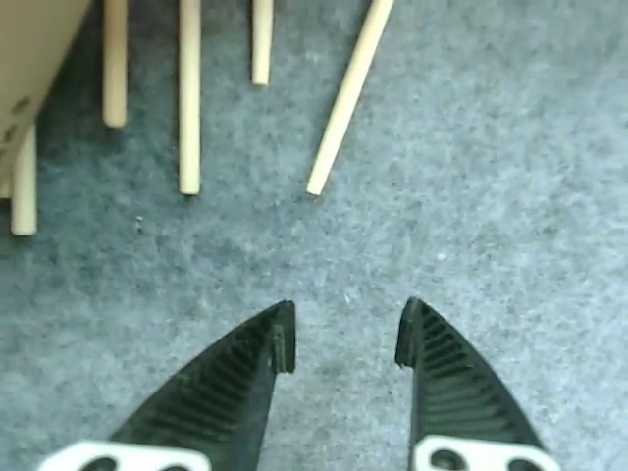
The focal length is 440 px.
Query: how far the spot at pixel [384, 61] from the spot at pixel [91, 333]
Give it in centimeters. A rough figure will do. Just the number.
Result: 13
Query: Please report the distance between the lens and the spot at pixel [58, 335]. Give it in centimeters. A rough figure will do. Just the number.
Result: 15
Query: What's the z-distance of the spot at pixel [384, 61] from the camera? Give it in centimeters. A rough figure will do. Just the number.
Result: 14
